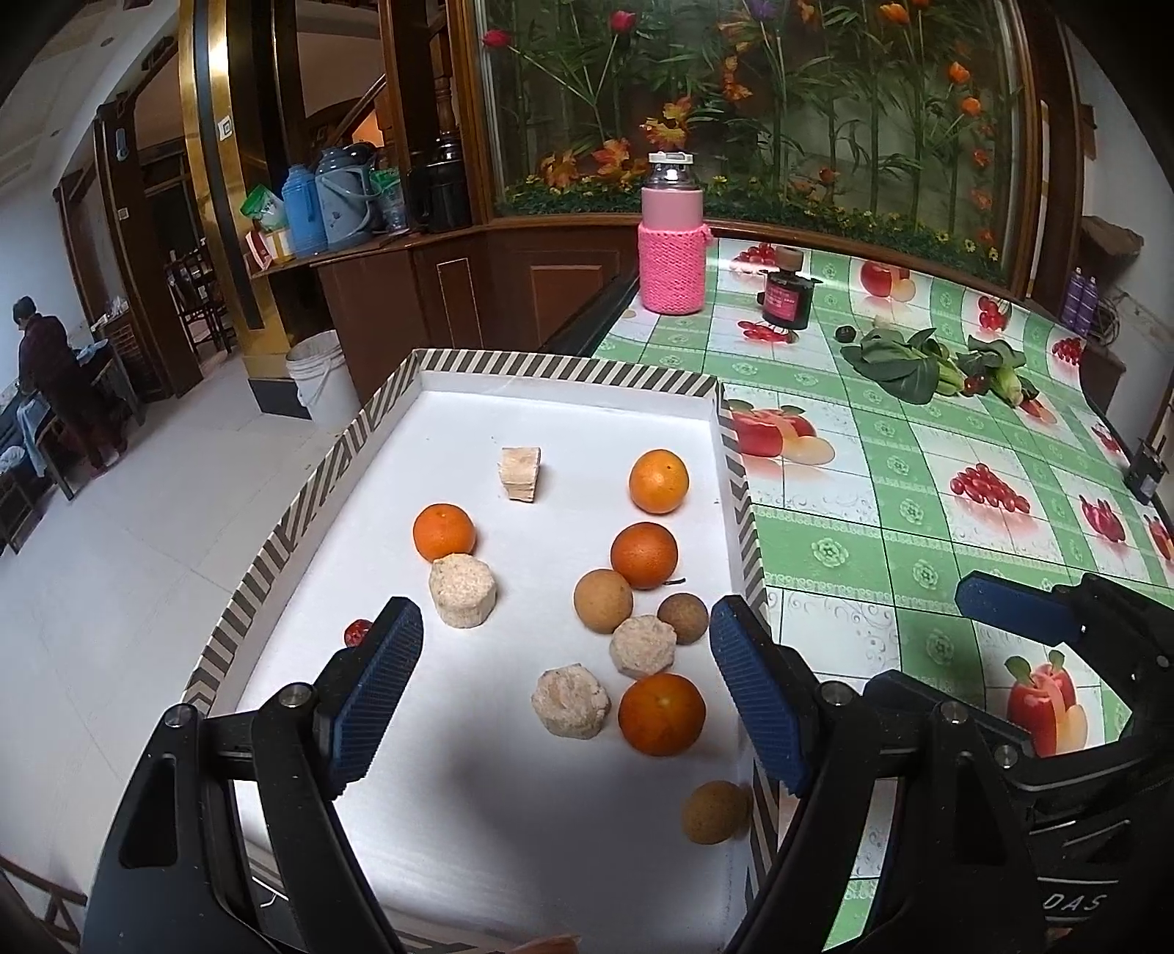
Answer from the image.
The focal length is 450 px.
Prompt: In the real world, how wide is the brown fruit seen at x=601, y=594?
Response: About 25 mm

